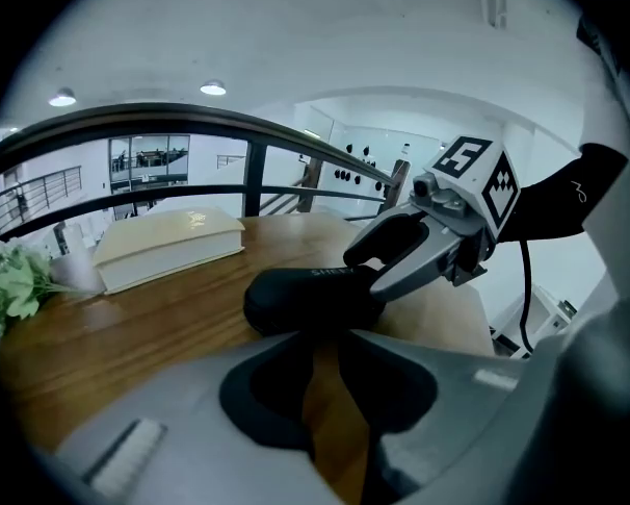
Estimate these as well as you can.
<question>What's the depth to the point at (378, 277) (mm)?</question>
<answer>128 mm</answer>
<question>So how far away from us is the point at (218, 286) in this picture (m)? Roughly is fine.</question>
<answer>0.18 m</answer>
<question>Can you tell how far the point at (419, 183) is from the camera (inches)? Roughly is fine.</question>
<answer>5 in</answer>
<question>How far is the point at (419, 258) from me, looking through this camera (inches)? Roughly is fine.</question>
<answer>4 in</answer>
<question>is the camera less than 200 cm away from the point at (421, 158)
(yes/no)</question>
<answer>No</answer>
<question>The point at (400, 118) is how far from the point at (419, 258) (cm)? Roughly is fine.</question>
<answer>422 cm</answer>
